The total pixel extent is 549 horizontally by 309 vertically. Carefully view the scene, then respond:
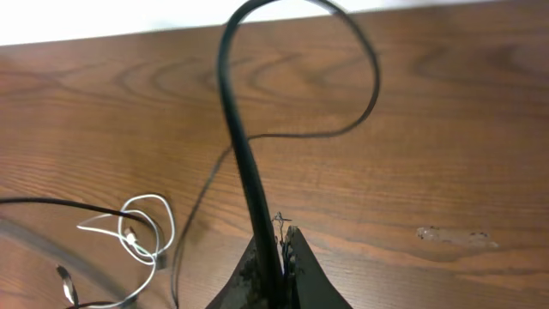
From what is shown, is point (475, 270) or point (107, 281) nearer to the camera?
point (475, 270)

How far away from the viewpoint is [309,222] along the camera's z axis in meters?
0.384

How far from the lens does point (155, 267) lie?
0.450 meters

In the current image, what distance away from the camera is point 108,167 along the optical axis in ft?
1.703

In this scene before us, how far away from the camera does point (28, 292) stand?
529 mm

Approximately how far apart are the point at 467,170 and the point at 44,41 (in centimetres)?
88.7

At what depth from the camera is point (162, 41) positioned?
0.531 metres

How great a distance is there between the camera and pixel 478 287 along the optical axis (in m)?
0.311

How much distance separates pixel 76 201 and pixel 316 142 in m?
0.470

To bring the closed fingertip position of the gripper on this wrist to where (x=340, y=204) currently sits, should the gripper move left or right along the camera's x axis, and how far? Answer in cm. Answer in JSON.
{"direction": "right", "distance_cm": 9.3}

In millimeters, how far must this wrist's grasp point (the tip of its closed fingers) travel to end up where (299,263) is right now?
24

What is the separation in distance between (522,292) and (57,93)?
849 millimetres

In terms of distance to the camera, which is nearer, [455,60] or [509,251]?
[509,251]

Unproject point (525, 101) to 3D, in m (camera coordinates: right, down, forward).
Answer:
(0.301, -0.061, 0.328)

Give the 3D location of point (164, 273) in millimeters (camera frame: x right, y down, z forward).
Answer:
(-172, 192, 442)

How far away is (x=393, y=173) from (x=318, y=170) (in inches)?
3.83

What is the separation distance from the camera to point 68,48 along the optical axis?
0.621 metres

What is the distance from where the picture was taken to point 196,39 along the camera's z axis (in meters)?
0.505

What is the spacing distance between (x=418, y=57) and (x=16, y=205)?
2.638ft

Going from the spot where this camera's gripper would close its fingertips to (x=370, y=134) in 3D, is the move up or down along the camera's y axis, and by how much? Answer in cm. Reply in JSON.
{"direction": "up", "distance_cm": 6.0}

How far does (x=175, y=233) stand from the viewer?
448mm

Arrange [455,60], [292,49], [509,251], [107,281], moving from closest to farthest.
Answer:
[509,251] → [455,60] → [292,49] → [107,281]

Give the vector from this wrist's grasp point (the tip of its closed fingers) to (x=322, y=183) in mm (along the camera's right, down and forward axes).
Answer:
(71, 7, 292)

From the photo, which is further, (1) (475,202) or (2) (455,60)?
(2) (455,60)

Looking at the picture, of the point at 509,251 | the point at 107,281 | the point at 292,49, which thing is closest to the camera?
the point at 509,251

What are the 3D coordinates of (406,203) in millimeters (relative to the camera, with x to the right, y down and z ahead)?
(169, 64, 349)

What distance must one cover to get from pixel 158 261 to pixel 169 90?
11.60 inches
